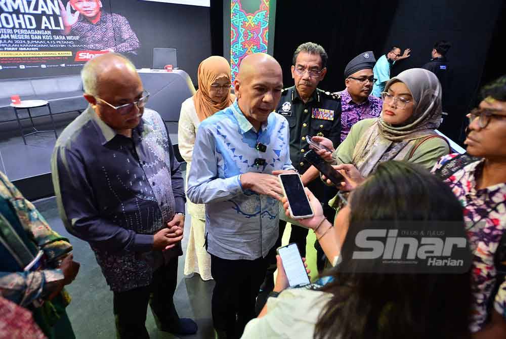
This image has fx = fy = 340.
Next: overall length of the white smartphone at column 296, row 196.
around 0.5 feet
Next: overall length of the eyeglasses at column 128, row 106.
around 0.5 feet
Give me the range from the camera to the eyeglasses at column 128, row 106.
around 3.6 feet
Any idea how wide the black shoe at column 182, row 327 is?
around 0.3 feet
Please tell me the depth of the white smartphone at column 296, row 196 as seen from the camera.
around 3.6 feet
